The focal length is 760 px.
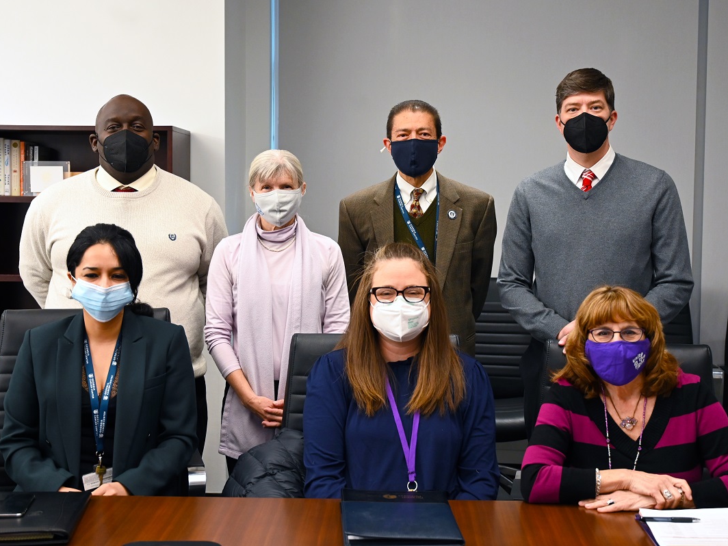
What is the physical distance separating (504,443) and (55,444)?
2823mm

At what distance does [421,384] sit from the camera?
6.87ft

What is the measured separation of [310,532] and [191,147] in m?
2.83

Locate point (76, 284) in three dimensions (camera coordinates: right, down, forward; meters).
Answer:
(-0.86, 0.03, 2.30)

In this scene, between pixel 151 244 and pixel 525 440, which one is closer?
pixel 151 244

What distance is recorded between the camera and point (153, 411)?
2.31 meters

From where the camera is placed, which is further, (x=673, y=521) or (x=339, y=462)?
(x=339, y=462)

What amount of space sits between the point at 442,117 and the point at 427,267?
8.09ft

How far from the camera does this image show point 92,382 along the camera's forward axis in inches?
89.4

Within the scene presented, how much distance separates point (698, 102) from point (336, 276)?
2637 millimetres

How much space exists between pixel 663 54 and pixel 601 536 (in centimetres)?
346

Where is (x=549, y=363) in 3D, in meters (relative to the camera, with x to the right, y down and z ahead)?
(0.57, 0.28, 2.32)

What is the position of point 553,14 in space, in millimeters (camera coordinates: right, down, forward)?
(1090, -1488, 4382)

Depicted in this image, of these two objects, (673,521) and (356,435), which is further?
(356,435)

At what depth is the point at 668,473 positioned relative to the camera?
1996 millimetres

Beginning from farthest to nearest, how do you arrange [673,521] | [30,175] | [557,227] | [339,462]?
[30,175] → [557,227] → [339,462] → [673,521]

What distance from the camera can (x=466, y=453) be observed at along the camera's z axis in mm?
2099

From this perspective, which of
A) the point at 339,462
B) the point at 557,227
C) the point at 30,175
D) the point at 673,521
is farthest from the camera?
the point at 30,175

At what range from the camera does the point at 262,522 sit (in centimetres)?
168

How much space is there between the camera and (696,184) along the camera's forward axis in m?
4.37

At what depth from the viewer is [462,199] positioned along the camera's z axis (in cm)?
304

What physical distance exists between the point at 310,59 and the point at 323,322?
7.04 ft

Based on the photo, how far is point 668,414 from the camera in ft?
6.68
